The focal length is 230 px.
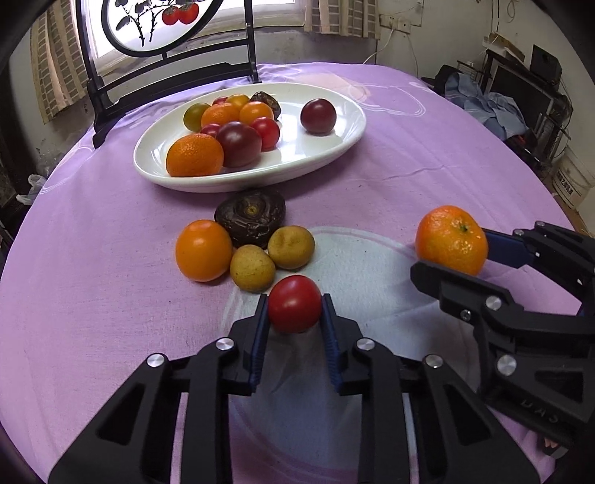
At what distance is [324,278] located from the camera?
0.137 m

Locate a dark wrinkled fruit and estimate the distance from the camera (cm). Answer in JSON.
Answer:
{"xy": [250, 218], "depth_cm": 13.9}

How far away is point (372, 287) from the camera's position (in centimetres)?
13.3

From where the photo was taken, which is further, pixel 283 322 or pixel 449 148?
pixel 449 148

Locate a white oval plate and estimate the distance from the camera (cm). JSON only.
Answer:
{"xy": [334, 148], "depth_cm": 15.5}

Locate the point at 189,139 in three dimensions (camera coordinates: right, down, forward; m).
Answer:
(-0.075, -0.076, 0.139)

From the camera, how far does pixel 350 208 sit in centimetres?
17.0

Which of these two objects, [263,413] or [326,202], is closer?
[263,413]

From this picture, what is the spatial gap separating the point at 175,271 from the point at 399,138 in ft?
0.909

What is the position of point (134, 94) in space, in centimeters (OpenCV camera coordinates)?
(-33.0, -31.3, 30.7)

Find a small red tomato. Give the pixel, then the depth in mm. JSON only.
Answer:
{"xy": [294, 309], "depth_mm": 102}

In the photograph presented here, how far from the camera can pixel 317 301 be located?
0.108 meters

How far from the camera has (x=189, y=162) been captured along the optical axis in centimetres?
13.8

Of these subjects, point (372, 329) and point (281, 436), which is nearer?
point (281, 436)

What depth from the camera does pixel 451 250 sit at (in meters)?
0.089

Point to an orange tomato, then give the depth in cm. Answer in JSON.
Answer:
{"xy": [203, 250], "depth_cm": 11.7}

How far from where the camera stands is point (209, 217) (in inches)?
6.52

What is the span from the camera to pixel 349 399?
3.76 inches

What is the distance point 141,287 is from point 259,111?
19.5 centimetres

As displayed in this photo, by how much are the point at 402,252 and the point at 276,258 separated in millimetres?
87

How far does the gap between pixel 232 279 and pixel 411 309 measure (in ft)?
0.368
